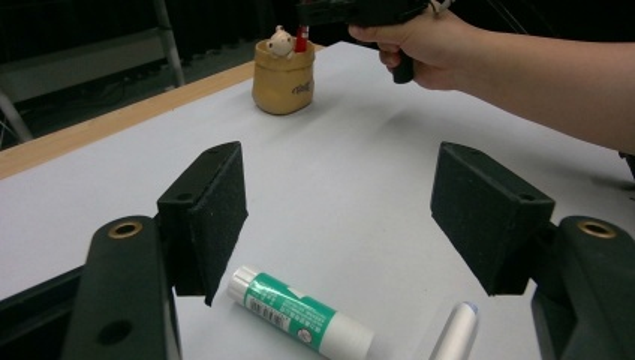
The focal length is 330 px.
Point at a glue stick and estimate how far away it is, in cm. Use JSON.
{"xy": [316, 324], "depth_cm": 19.0}
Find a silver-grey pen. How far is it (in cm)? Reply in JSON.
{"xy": [456, 341], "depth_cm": 20.3}
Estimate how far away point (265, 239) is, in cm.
26.8
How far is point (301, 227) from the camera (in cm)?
28.0
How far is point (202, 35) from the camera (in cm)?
225.3
